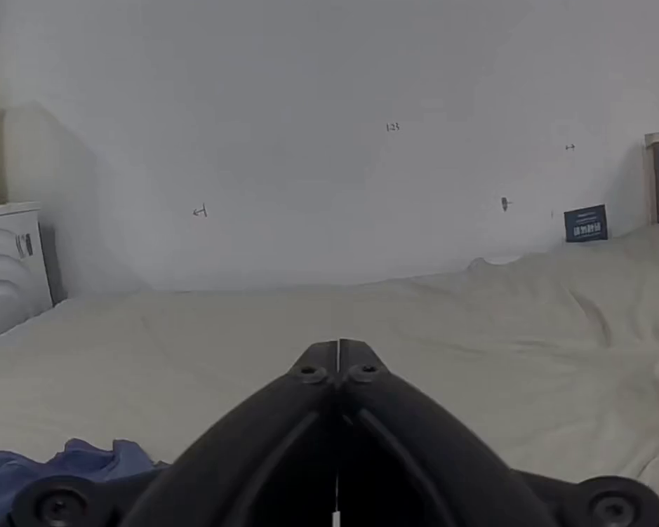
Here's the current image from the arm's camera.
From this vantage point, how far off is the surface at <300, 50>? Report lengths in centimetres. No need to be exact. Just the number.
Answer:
113
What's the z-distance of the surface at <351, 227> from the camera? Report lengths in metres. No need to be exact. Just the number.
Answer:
1.24
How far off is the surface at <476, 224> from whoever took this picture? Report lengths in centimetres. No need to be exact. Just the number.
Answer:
123
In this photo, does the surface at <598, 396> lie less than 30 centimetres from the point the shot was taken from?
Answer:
no
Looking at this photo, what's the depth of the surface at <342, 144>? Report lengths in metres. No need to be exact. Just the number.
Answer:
1.19
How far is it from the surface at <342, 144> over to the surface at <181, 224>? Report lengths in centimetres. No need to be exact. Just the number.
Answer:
59
